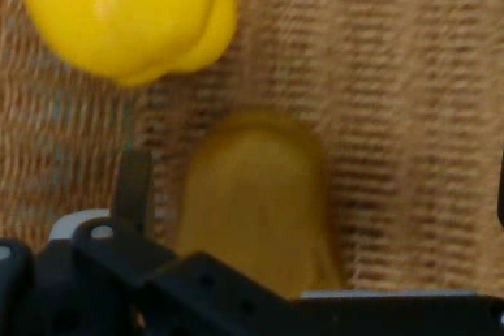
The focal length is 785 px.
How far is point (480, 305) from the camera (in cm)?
11.5
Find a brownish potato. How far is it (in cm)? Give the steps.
Position in the image: (257, 192)
Edges: (179, 217), (329, 194)
Span in pixels = √((329 - 179)² + (217 - 194)²) = 152 px
True span ≈ 4.6 cm
Distance from the camera = focal length × true span / span in pixels = 785 × 4.6 / 152 = 23.8 cm
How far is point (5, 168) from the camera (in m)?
0.276
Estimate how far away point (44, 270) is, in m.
0.134
